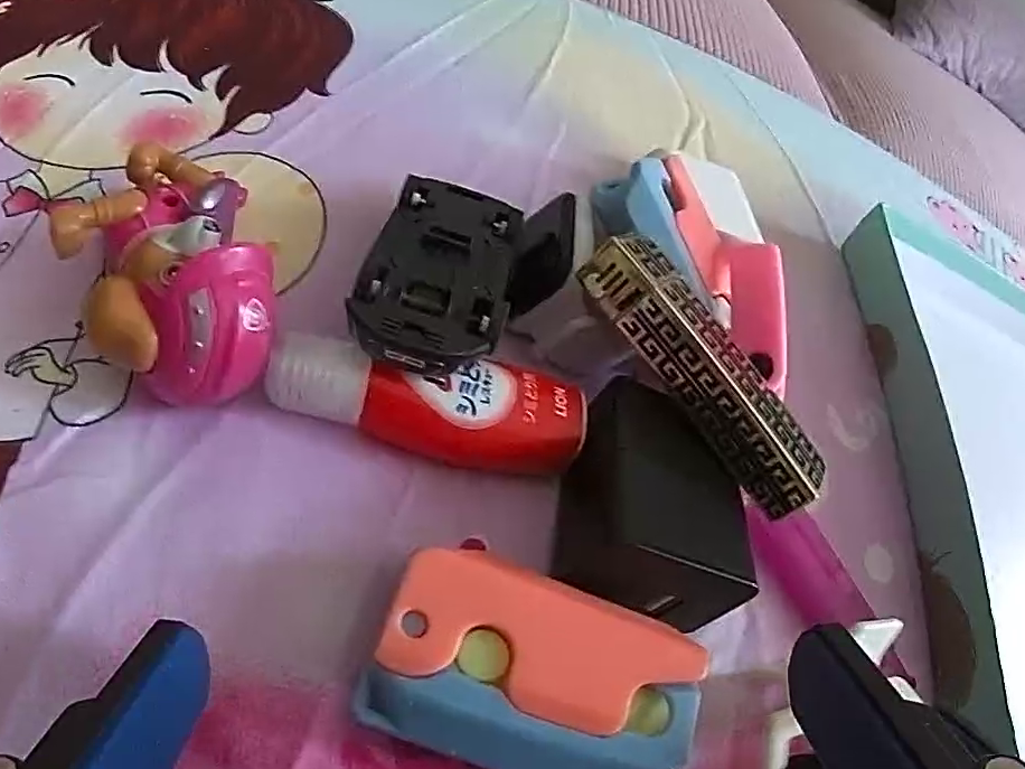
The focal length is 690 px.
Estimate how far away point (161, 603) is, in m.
0.126
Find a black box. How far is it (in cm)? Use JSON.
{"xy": [650, 528], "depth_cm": 14.3}
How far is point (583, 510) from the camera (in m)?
0.155
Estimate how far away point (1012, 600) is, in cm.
20.9
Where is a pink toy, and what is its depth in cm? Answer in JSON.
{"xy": [177, 306], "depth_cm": 12.6}
